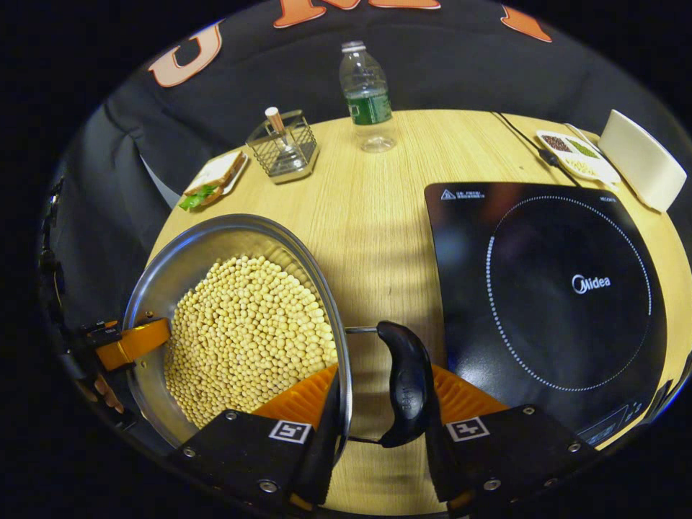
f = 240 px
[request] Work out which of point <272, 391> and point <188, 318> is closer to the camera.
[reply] Point <272, 391>.
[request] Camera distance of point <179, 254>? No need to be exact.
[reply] 19cm.
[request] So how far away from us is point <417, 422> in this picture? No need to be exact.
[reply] 7cm.
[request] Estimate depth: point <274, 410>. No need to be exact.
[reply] 8cm.
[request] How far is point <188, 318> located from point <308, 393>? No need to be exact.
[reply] 19cm.
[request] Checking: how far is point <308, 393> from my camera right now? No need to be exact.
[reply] 10cm.
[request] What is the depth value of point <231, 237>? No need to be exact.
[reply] 19cm.
